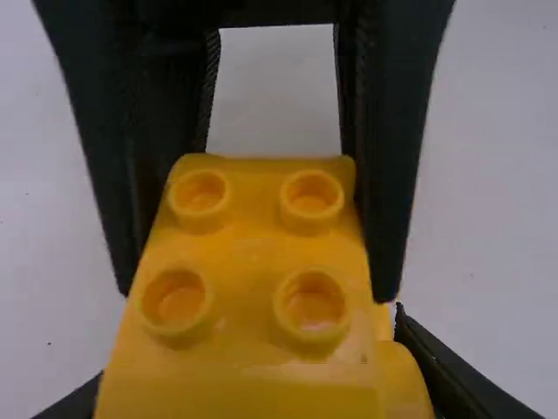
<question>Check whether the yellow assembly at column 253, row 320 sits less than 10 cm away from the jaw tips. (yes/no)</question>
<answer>yes</answer>
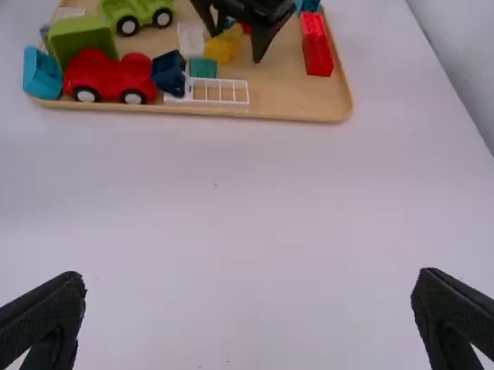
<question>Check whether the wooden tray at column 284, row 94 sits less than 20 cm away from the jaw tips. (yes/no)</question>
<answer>no</answer>
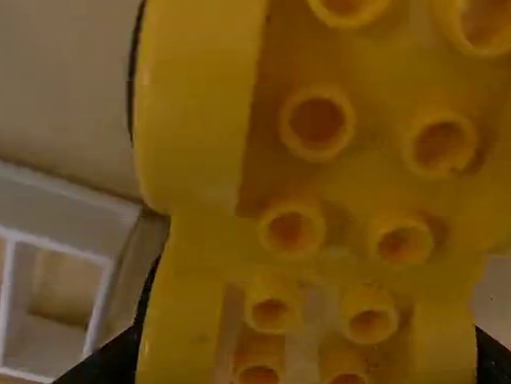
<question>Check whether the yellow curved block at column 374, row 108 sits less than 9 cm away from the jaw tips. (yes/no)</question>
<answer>yes</answer>
